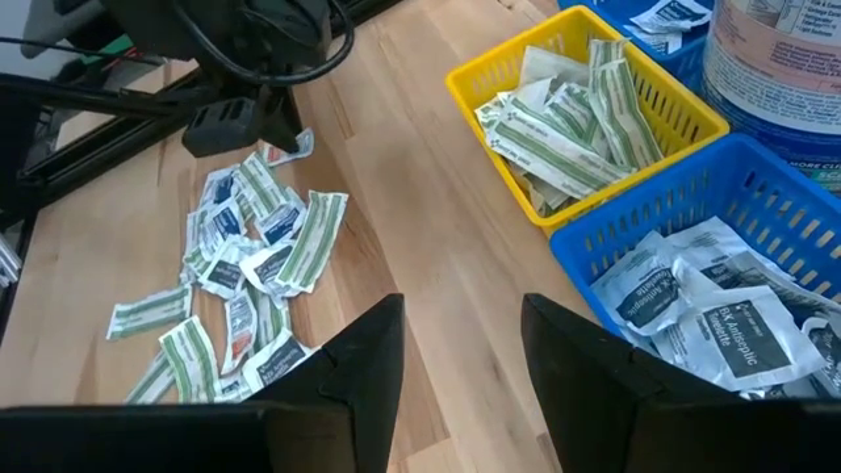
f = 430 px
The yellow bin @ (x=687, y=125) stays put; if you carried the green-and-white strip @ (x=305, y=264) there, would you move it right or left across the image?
right

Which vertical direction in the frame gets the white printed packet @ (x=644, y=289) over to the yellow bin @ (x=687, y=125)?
up

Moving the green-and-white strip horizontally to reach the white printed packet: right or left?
right

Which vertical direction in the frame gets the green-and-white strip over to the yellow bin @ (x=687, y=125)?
up

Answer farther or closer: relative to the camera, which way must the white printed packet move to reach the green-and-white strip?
farther

